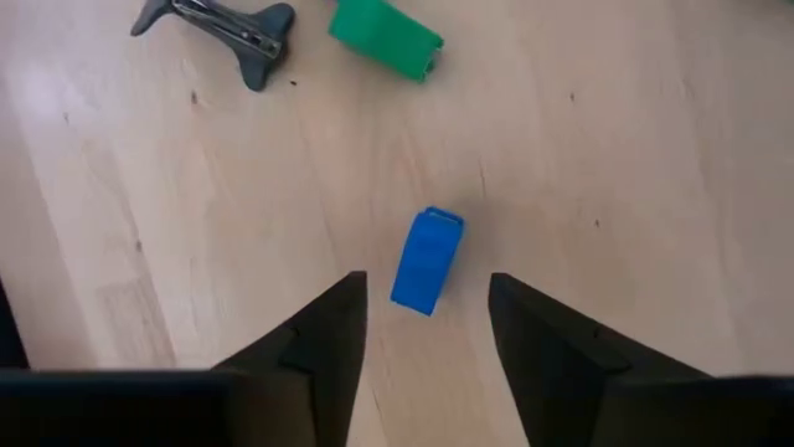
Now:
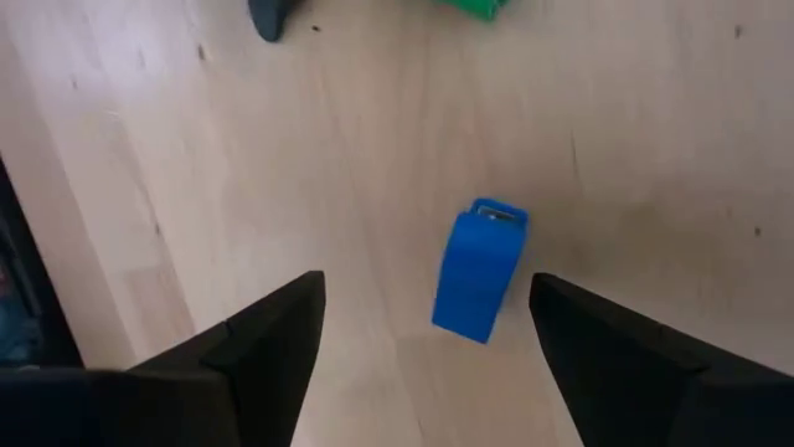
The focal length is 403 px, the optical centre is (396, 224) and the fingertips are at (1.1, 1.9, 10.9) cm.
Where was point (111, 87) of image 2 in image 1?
[103, 122]
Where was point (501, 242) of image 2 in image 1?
[446, 236]
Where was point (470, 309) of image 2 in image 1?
[421, 288]
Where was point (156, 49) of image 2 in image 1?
[153, 93]
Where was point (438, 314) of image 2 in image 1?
[396, 293]
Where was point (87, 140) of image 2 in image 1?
[72, 167]
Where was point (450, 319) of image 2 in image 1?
[406, 296]
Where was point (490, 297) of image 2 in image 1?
[436, 278]
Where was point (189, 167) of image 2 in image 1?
[175, 190]
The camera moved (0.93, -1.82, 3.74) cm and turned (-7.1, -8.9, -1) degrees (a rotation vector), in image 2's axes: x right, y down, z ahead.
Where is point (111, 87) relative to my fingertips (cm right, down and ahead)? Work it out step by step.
In image 1: (103, 122)
Lens distortion: small
Without the rotation = (103, 122) rotated by (7.1, 8.9, 1) degrees = (183, 75)
Shift in x = 183 - 111 = 72 px
Pixels from centre = 183 - 396 = -213 px
Depth = (focal length × move right - pixels from centre × move ahead) / shift = (403 × 0.93 - (-213) × 3.74) / 72 = (374.79 - (-796.62)) / 72 = 1171.41 / 72 = 16.3 cm
Right of the camera ≈ -11.7 cm
Down from the camera ≈ -5.6 cm
Offset = (right, down, depth) - fingertips = (-11.7, -5.6, 16.3) - (1.1, 1.9, 10.9) = (-12.8, -7.5, 5.4) cm
Would the fingertips close on that exact spot? no
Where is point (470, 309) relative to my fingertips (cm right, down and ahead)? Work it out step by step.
In image 1: (421, 288)
Lens distortion: small
Without the rotation = (421, 288) rotated by (7.1, 8.9, 1) degrees = (484, 239)
Shift in y = 239 - 309 = -70 px
Pixels from centre = 239 - 224 = 15 px
Depth = (focal length × move down - pixels from centre × move ahead) / shift = (403 × (-1.82) - 15 × 3.74) / (-70) = (-733.46 - 56.1) / (-70) = -789.56 / (-70) = 11.3 cm
Right of the camera = (x - centre x) × depth / focal length = (470 - 396) × 11.3 / 403 = 2.1 cm
Down from the camera = (y - centre y) × depth / focal length = (309 - 224) × 11.3 / 403 = 2.4 cm
Offset = (right, down, depth) - fingertips = (2.1, 2.4, 11.3) - (1.1, 1.9, 10.9) = (1.0, 0.5, 0.4) cm
Would the fingertips close on that exact spot? yes
